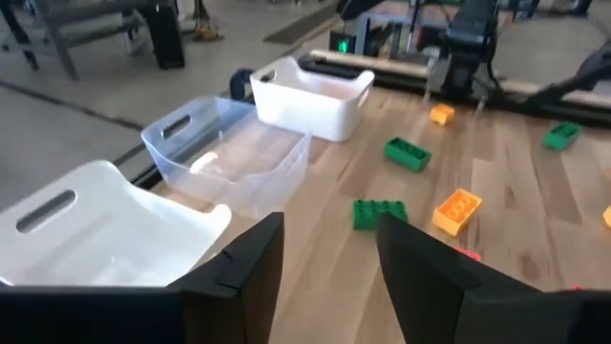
Prompt: Which way should the gripper drift, right or left, to steer clear of the green block @ (402, 152)?
Response: left

Prompt: Which of the green brick @ (368, 209) or the green block @ (402, 152) sits with a smaller gap to the image's lower border?
Response: the green brick

Prompt: If the gripper visits the orange block @ (454, 211) and then comes home, is the homeward part of the trip rightward as seen from the wrist camera?
Response: no

